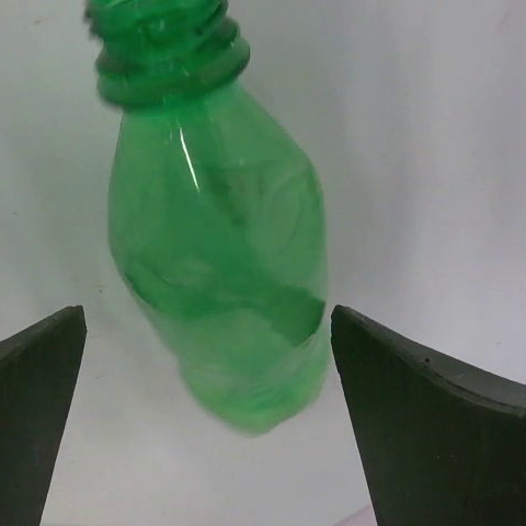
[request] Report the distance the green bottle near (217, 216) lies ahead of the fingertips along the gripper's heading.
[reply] Projected onto the approach axis, the distance from the fingertips to the green bottle near (217, 216) comes to 0.025 m.
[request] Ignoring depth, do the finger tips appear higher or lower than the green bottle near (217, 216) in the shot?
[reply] The finger tips are lower in the shot.
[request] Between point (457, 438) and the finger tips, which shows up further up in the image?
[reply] The finger tips are further up in the image.
